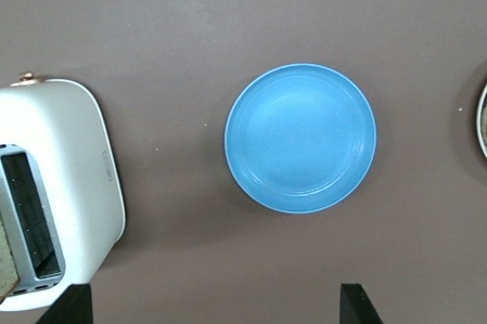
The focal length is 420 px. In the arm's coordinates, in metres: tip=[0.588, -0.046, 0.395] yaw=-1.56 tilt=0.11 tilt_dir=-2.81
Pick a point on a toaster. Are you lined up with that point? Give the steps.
Toaster: at (35, 131)
Spot straight below the gripper: (225, 124)
Offset right in the image ~ -0.177 m
Offset up in the image ~ 0.022 m
Image right, in the arm's axes = (cos(yaw), sin(yaw)) = (cos(-1.56), sin(-1.56)) = (0.011, -1.000)
Image up, in the arm's axes = (-sin(yaw), cos(yaw)) = (1.000, 0.011)
Move = offset right * image right + offset up * image up = -0.177 * (0.011, -1.000) + 0.022 * (1.000, 0.011) = (0.020, 0.177) m
New position = tip + move = (0.588, -0.046) + (0.020, 0.177) = (0.608, 0.131) m
Length of the move = sqrt(0.020**2 + 0.177**2) = 0.178 m
Lined up (within 0.02 m)? 0.178 >= 0.02, so no
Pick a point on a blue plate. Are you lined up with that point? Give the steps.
Blue plate: at (299, 139)
Spot straight below the gripper: (225, 124)
Offset right in the image ~ 0.098 m
Offset up in the image ~ -0.025 m
Image right, in the arm's axes = (cos(yaw), sin(yaw)) = (cos(-1.56), sin(-1.56)) = (0.011, -1.000)
Image up, in the arm's axes = (-sin(yaw), cos(yaw)) = (1.000, 0.011)
Move = offset right * image right + offset up * image up = 0.098 * (0.011, -1.000) + (-0.025) * (1.000, 0.011) = (-0.024, -0.098) m
New position = tip + move = (0.588, -0.046) + (-0.024, -0.098) = (0.564, -0.144) m
Length of the move = sqrt((-0.024)**2 + (-0.098)**2) = 0.101 m
Lined up (within 0.02 m)? 0.101 >= 0.02, so no
